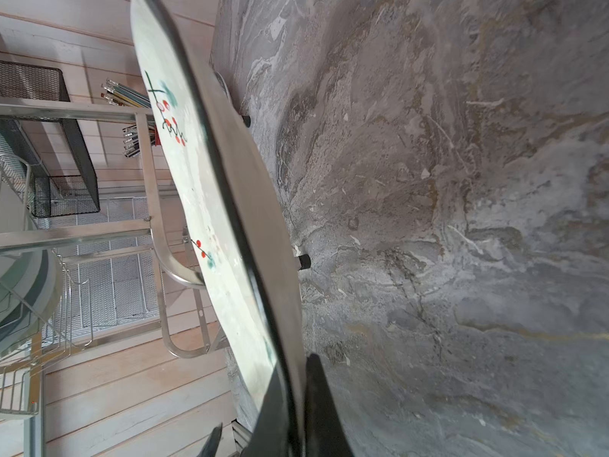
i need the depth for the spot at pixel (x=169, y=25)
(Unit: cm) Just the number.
6.8
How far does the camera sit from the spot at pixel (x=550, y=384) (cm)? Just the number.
12.9
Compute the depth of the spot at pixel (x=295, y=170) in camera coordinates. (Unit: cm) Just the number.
29.5
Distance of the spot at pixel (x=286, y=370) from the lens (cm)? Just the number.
6.9
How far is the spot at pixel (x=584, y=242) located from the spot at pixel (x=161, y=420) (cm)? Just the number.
90.9
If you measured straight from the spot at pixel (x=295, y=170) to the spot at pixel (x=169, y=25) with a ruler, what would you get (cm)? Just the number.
22.8
